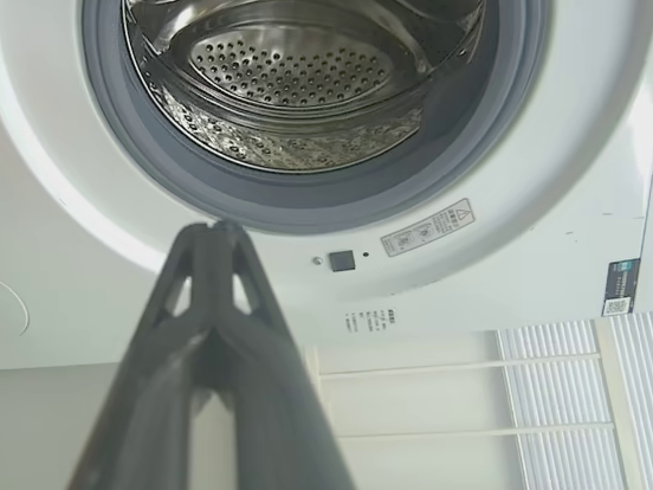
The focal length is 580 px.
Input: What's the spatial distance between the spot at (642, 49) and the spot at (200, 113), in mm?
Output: roughly 339 mm
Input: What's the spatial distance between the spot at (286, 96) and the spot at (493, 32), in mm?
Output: roughly 169 mm
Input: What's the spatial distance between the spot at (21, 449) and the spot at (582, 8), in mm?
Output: roughly 798 mm
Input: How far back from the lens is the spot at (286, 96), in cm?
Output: roughly 50.0 cm
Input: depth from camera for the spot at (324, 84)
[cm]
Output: roughly 49.3 cm
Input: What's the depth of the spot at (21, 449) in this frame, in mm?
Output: roughly 737 mm
